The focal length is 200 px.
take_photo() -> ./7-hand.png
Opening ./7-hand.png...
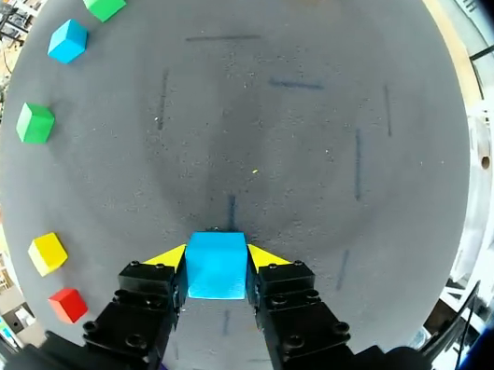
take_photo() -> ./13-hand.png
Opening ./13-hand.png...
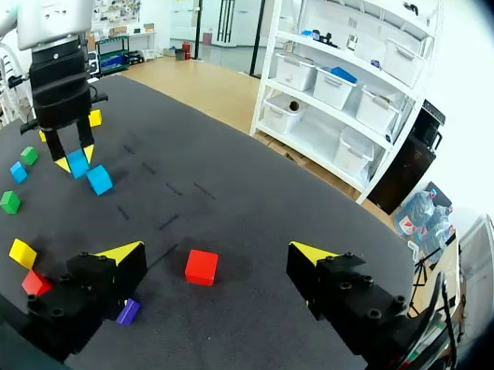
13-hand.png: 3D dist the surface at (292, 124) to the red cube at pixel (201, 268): 151 centimetres
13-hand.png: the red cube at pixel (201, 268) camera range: 19 centimetres
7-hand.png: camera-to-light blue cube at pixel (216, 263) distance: 9 centimetres
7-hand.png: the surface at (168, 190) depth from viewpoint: 11 centimetres
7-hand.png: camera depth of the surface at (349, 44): 10 centimetres
